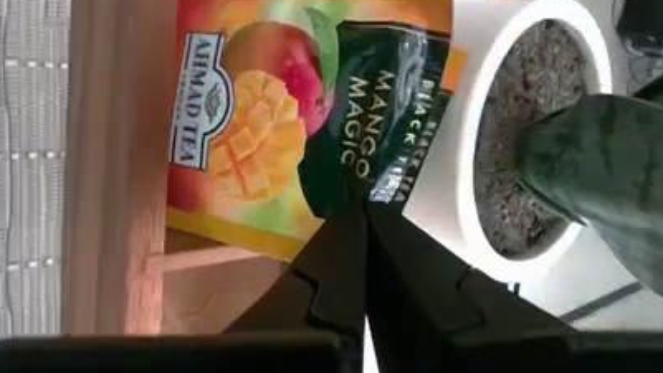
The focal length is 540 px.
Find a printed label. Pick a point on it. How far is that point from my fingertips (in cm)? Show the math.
Where the fingertips would meet: pixel (372, 219), depth ≈ 10.9 cm
Printed label: pixel (204, 106), depth ≈ 12.5 cm
Ahead = object depth - fingertip depth = 12.5 - 10.9 = 1.6 cm
Right of the fingertips ≈ -3.8 cm
Down from the fingertips ≈ -2.4 cm
Straight-line distance = √(ahead² + right² + down²) = √(1.6² + (-3.8)² + (-2.4)²) = 4.8 cm
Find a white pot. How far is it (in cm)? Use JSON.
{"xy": [495, 20], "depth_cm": 15.3}
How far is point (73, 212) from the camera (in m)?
0.15
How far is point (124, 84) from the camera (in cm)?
11.6
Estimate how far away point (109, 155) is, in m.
0.12
